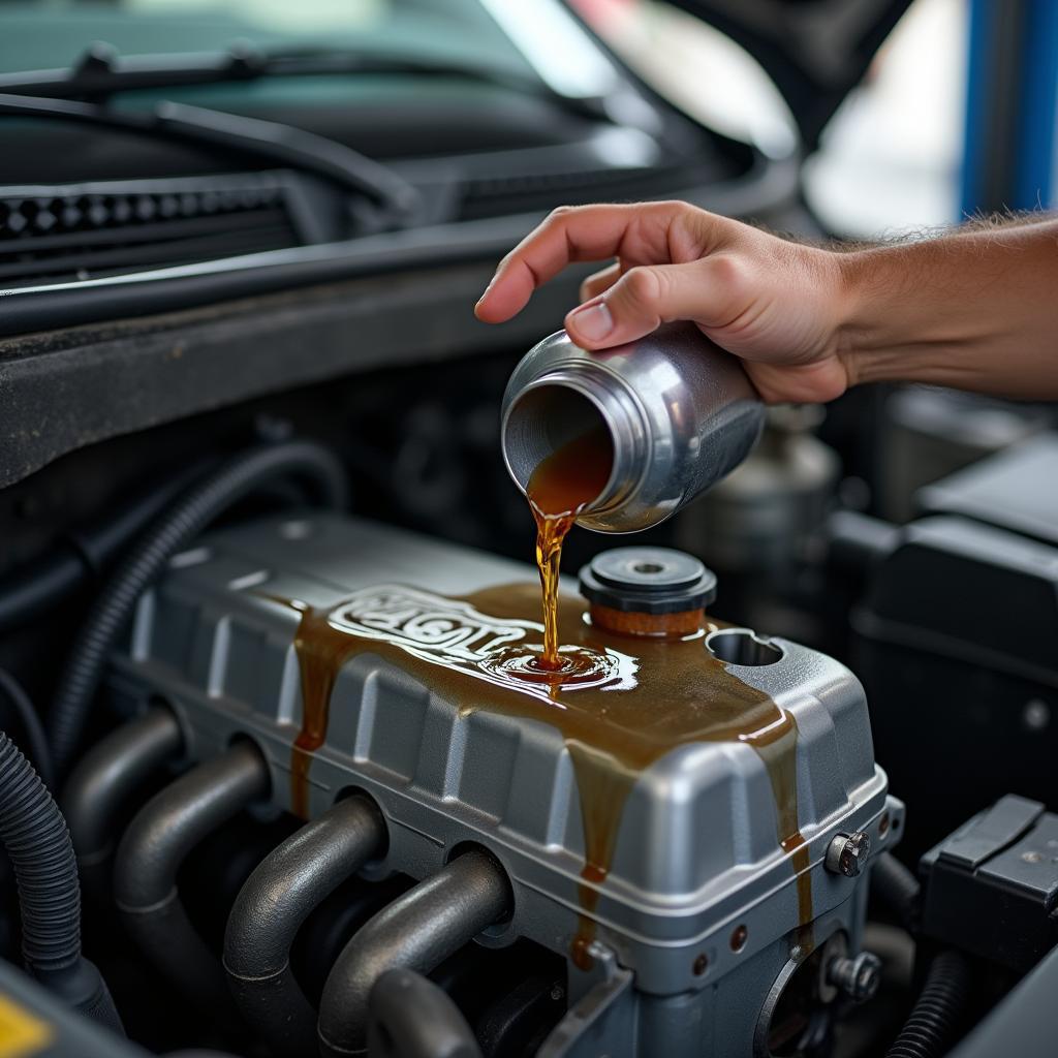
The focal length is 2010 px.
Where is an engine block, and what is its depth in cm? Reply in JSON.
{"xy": [539, 775], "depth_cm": 85.1}
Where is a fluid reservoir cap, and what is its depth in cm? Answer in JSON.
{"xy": [648, 581], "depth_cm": 93.8}
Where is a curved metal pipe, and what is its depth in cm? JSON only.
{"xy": [165, 858], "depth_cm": 94.5}
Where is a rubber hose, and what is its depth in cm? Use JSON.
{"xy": [160, 556], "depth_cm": 102.0}
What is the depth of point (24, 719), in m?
0.99
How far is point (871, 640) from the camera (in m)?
1.14
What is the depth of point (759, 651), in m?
0.94
